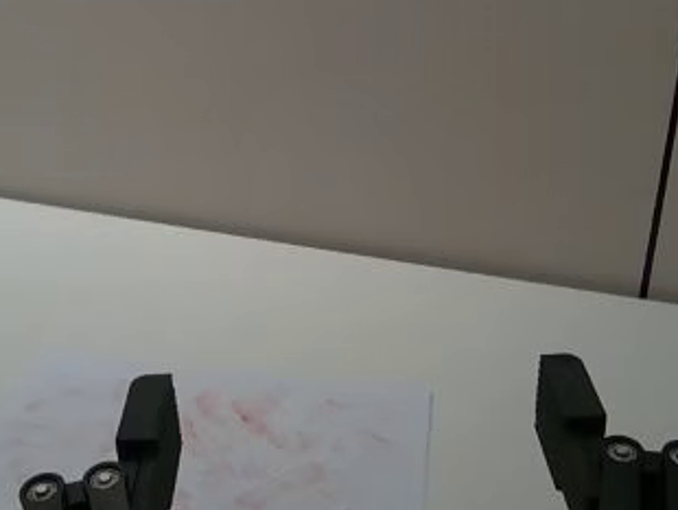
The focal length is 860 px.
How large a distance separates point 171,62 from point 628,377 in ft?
1.082

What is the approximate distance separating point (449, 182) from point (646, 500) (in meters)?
0.395

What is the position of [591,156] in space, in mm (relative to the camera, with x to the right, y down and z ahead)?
(146, -57, 497)

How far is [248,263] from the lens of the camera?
54.8cm

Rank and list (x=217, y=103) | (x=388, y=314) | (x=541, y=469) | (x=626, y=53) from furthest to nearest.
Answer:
(x=217, y=103)
(x=388, y=314)
(x=626, y=53)
(x=541, y=469)

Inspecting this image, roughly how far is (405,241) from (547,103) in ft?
0.422

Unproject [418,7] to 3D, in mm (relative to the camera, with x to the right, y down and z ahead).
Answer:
(46, -142, 483)

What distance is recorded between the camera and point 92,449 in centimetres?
39.8

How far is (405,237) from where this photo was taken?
0.555 meters

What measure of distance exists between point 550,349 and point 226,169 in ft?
0.775

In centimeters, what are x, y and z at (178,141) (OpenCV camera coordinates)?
(-10.7, -7.6, 56.8)

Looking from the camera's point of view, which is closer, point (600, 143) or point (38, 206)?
point (600, 143)

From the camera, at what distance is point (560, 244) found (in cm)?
52.8

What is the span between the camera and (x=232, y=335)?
0.482 meters

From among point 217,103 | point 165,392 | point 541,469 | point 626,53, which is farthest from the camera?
point 217,103

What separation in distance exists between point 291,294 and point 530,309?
5.53 inches

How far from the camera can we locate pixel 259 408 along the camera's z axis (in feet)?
1.406

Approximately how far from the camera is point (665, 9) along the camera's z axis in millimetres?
448

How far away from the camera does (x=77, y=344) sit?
47.0 centimetres

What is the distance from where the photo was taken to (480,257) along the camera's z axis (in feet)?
1.797

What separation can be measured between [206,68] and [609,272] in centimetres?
27.9

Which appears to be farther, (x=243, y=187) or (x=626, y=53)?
(x=243, y=187)

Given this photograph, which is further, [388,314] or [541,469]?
[388,314]
